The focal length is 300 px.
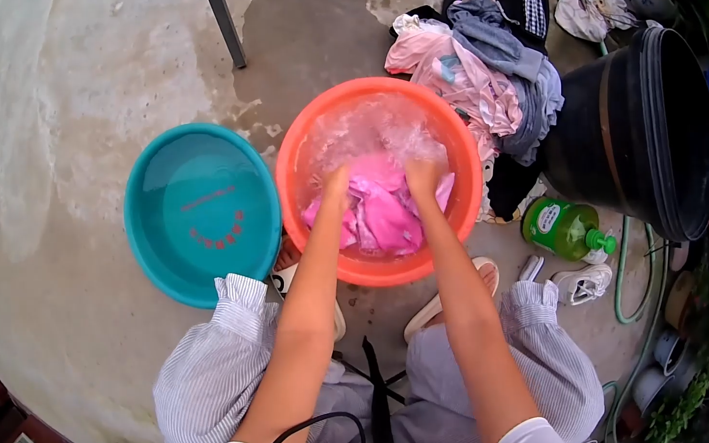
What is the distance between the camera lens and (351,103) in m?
0.51

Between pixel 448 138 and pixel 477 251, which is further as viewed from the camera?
pixel 477 251

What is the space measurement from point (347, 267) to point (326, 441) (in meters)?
0.31

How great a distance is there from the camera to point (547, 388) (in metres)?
0.25

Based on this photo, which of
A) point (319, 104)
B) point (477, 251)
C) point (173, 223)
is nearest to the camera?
point (319, 104)

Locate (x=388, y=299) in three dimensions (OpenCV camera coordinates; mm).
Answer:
(79, 176, 657)

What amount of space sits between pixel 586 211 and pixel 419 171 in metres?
0.37

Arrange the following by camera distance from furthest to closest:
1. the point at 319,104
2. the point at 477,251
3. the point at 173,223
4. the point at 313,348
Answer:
the point at 477,251, the point at 173,223, the point at 319,104, the point at 313,348

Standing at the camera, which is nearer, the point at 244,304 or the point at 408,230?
the point at 244,304

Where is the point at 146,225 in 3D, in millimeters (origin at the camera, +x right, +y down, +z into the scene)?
(-452, 11, 535)

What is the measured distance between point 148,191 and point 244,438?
54.9 centimetres

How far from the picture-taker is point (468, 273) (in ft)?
1.18

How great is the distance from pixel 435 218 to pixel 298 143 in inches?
10.48

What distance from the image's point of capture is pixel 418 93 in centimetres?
47.7

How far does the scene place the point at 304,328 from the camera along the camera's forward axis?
0.32 meters

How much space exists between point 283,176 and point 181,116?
1.140ft

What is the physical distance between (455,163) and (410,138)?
103 mm

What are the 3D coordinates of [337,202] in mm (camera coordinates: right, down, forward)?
(-26, -29, 465)

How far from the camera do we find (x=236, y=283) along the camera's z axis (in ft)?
1.08

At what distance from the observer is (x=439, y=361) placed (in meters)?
0.40

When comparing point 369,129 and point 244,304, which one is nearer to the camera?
point 244,304

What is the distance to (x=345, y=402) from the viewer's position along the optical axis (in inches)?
17.25

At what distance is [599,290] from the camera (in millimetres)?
562
